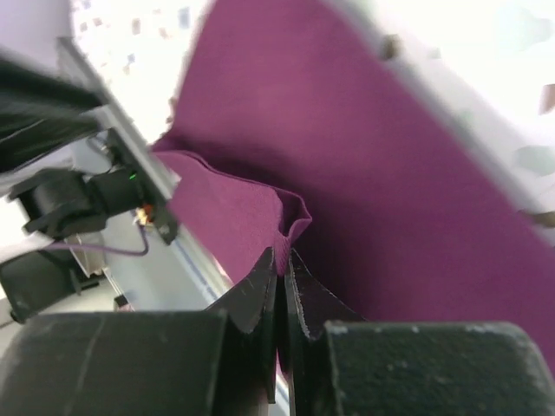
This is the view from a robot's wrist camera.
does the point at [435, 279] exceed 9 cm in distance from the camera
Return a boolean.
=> True
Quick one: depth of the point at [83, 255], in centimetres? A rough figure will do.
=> 82 cm.
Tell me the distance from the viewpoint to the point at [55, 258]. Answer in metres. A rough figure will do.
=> About 1.99 m from the camera.
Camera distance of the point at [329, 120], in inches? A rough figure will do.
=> I'd say 7 in.
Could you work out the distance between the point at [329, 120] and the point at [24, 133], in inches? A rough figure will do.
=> Close to 8 in.
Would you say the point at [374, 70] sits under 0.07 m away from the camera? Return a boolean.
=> False
